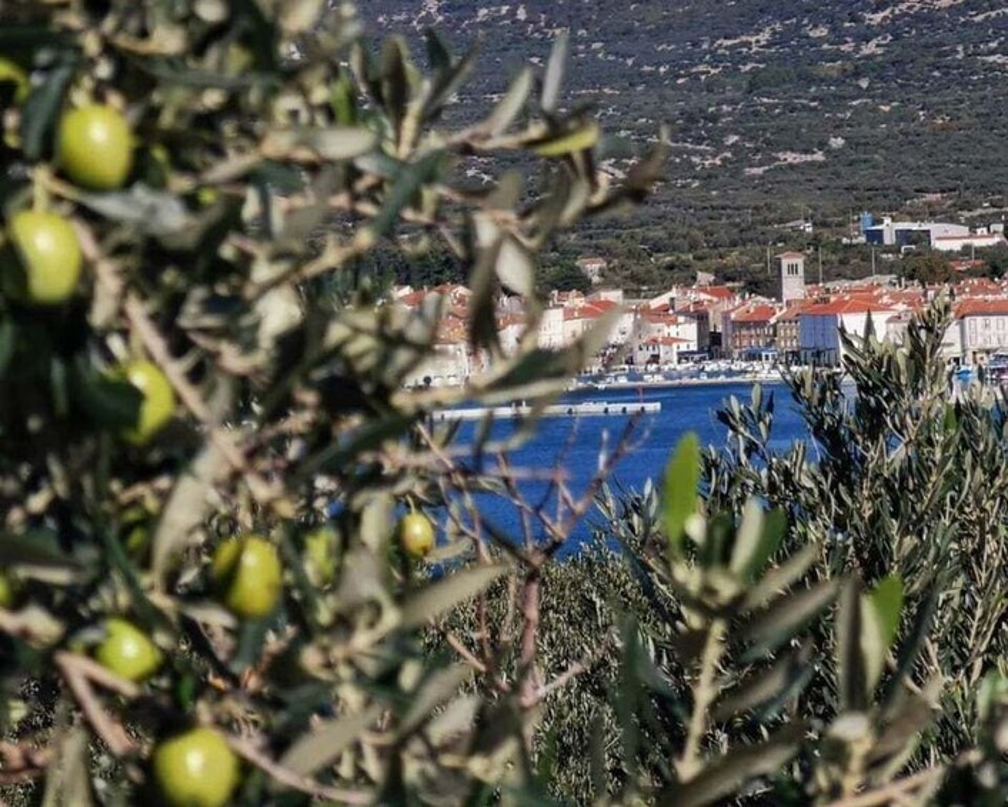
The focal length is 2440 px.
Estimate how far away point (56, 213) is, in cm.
56.6
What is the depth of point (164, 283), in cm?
59.0
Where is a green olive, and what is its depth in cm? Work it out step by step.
Position in the image: (94, 147)
Edges: (80, 107), (110, 189)
Span in the image = √((110 - 80)² + (189 - 107)²) = 87 px
Physical span ≈ 2.0 cm
Depth = focal length · physical span / span in the image = 2440 · 2.0 / 87 = 56.1 cm
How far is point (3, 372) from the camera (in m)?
0.56
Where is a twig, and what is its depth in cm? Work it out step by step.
Position in the image: (173, 367)
Edges: (76, 222), (267, 502)
Span in the image = √((267 - 76)² + (502 - 222)²) = 339 px
Physical span ≈ 7.9 cm
Depth = focal length · physical span / span in the image = 2440 · 7.9 / 339 = 56.9 cm
